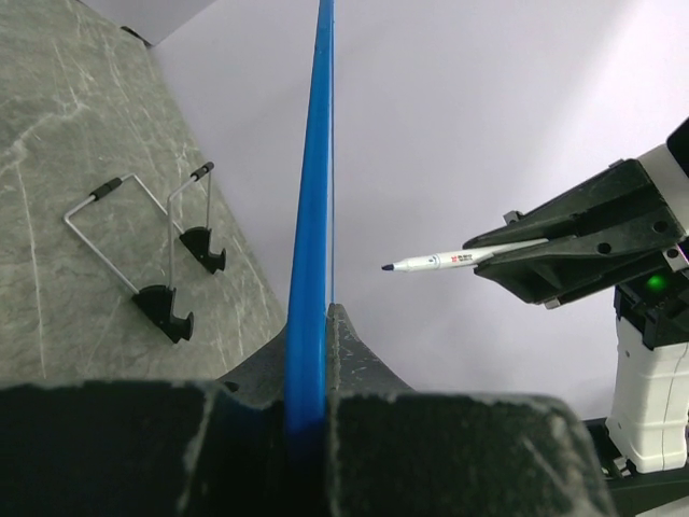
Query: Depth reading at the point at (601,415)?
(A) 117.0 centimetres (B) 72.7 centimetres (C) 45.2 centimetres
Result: (B) 72.7 centimetres
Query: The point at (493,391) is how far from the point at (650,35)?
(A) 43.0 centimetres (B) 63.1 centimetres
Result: (B) 63.1 centimetres
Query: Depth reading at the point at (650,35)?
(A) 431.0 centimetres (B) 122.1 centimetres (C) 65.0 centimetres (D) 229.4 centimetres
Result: (C) 65.0 centimetres
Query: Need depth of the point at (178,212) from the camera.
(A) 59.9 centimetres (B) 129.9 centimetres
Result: (A) 59.9 centimetres
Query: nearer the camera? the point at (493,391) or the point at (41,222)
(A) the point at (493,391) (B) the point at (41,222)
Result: (B) the point at (41,222)
